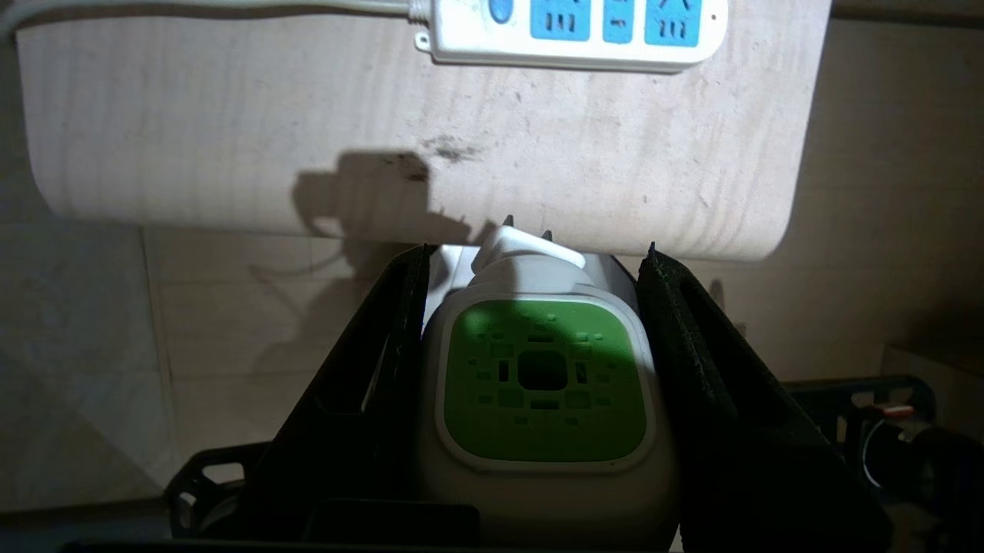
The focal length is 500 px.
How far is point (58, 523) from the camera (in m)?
1.018
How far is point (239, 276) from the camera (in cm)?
106.5
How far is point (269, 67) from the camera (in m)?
0.286
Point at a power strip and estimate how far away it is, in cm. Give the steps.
Location: (619, 35)
Edge pixels: (416, 36), (723, 36)
Span in the image = 723 - 416 = 307 px
Physical span: about 17.9 cm
Depth = focal length * physical span / span in the image = 500 * 17.9 / 307 = 29.2 cm
